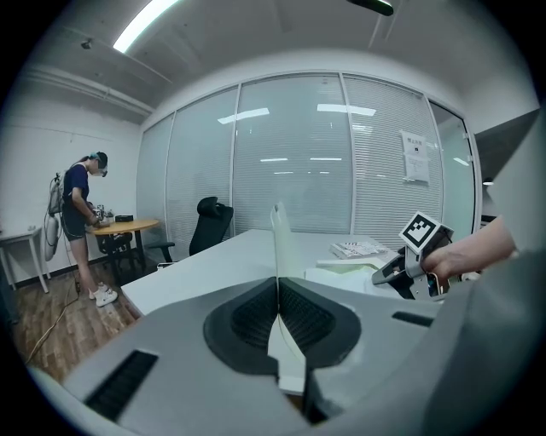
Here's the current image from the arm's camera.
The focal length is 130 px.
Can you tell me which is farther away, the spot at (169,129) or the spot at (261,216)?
The spot at (169,129)

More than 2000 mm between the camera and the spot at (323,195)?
No

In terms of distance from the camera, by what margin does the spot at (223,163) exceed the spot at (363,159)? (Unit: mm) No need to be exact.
273 mm

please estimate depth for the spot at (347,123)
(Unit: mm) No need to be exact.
901 mm

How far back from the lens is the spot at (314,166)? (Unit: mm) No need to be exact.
1009 mm

